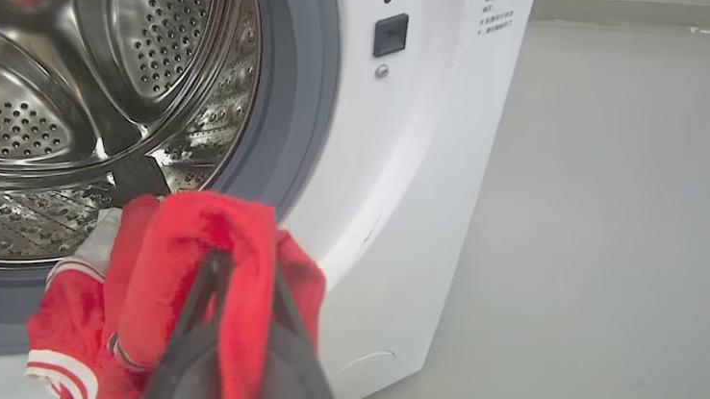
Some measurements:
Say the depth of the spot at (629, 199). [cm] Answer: Roughly 95.7 cm from the viewpoint.
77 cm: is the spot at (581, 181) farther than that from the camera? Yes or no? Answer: Yes.
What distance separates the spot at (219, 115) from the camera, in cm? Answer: I'd say 59.5 cm.
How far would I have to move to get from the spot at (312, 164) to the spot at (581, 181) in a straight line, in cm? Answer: Approximately 78.9 cm.
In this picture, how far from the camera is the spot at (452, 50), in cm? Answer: 32.2 cm or so.
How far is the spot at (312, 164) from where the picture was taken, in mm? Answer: About 342 mm from the camera.
